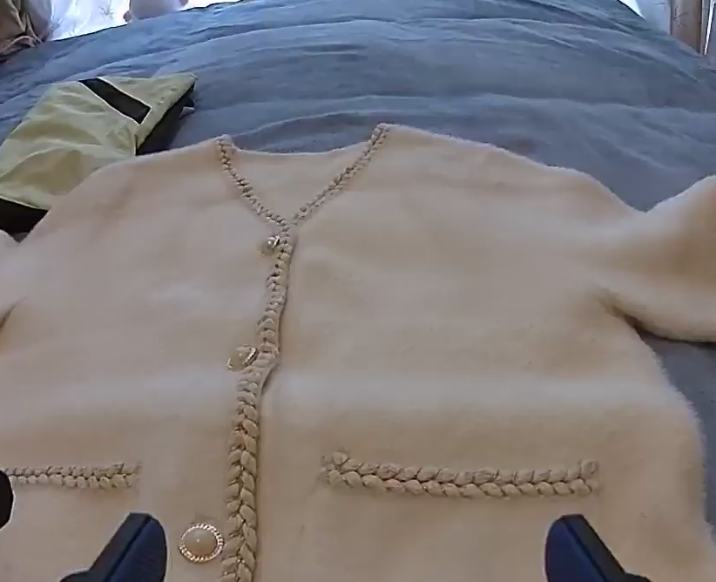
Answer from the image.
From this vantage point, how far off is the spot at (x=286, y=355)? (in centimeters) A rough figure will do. 34 cm.
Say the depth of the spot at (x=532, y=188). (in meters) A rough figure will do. 0.45 m.
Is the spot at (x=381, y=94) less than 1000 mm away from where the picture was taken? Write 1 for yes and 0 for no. 1
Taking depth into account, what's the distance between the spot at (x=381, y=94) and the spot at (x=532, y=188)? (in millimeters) 275 mm.
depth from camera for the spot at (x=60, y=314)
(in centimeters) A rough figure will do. 39 cm.
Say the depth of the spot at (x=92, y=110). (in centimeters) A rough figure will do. 65 cm.
